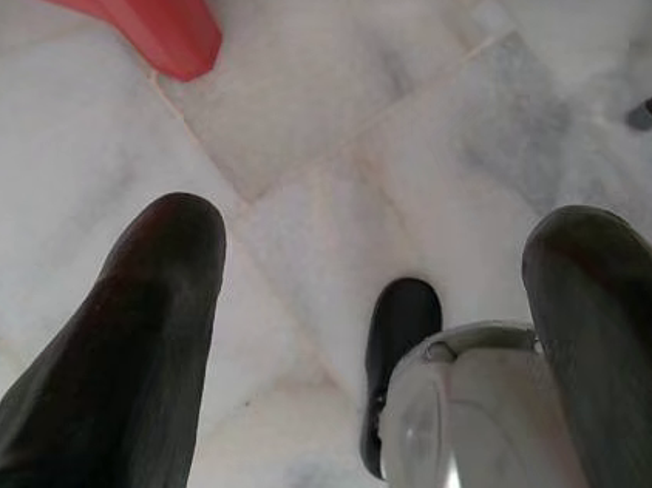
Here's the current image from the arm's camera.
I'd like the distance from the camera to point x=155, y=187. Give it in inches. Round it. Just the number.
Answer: 26
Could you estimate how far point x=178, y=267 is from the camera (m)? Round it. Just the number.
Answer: 0.08
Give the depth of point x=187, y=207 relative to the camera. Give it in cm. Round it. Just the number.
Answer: 10
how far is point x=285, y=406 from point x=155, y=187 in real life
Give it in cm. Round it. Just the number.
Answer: 26
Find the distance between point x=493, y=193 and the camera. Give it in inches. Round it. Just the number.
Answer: 25
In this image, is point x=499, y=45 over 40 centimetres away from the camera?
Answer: Yes
